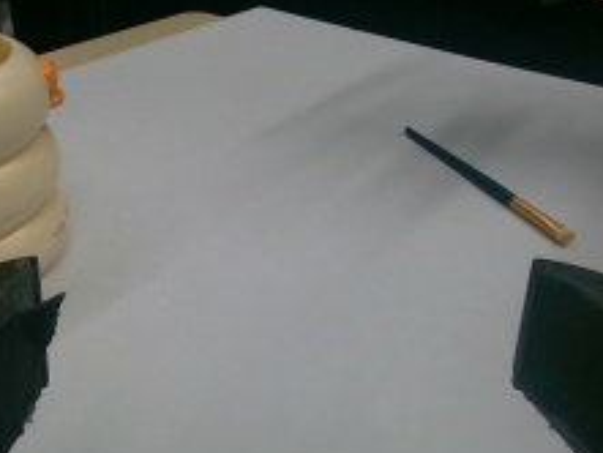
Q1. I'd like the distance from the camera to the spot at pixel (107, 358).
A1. The spot at pixel (107, 358) sits about 23.8 cm away.

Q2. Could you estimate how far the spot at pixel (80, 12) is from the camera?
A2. It's about 188.2 cm away.

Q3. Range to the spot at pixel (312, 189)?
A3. Around 37.0 cm.

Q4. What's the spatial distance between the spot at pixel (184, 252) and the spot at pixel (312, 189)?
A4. Close to 10.1 cm.

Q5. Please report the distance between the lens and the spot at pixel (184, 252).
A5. 30.4 cm, roughly.

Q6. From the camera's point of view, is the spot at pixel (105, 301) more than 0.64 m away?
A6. No

